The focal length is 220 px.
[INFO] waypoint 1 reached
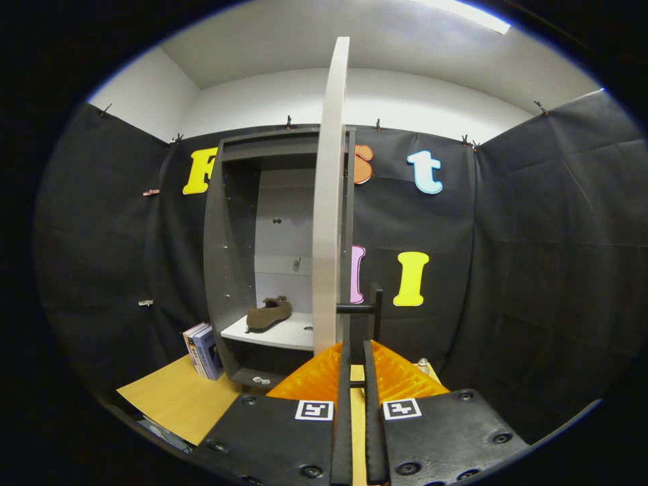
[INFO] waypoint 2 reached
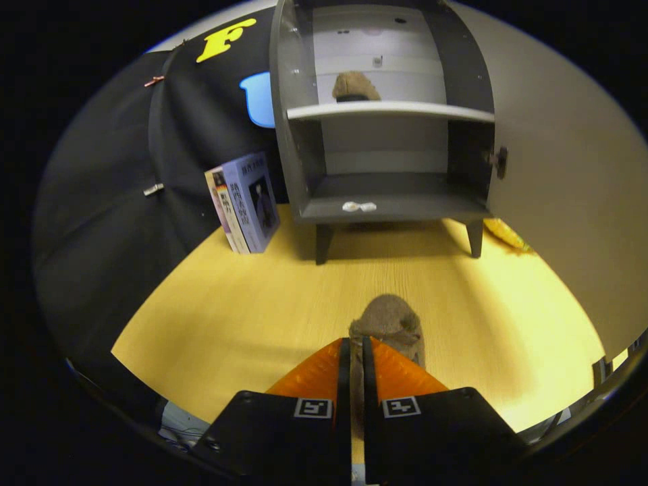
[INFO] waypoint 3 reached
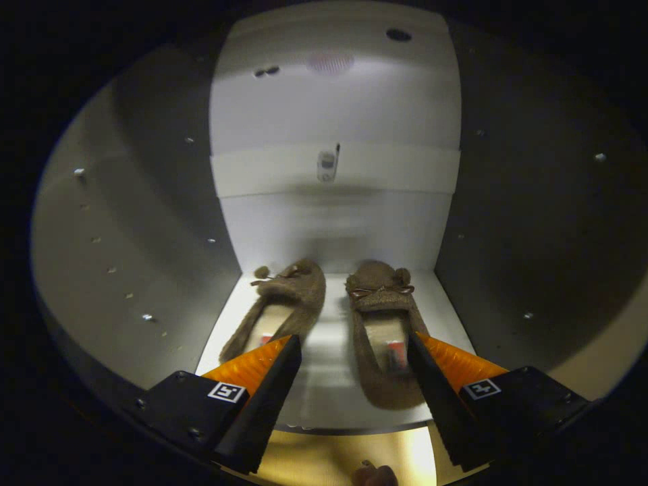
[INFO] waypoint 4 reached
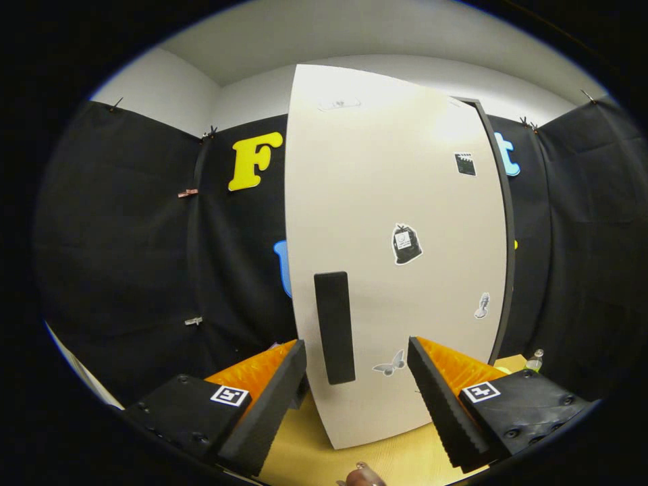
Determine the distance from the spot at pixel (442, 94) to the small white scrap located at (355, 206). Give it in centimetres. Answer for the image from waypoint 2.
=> I'd say 45.8cm.
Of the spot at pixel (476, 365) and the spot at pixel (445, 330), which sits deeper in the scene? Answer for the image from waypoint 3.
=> The spot at pixel (445, 330).
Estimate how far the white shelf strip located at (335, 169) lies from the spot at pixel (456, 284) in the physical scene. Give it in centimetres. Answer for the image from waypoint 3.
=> Roughly 24.0cm.
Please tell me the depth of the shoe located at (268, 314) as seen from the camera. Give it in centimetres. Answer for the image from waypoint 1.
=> It's roughly 58.7cm from the lens.
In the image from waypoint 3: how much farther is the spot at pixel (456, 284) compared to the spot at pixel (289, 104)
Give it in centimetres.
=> Depth difference is 4.5cm.
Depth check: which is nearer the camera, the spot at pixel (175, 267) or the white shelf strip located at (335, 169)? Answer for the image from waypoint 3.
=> The spot at pixel (175, 267) is nearer.
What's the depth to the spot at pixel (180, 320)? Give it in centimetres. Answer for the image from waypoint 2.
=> Roughly 35.1cm from the viewpoint.
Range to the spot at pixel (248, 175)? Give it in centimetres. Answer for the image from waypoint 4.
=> Roughly 85.2cm from the viewpoint.
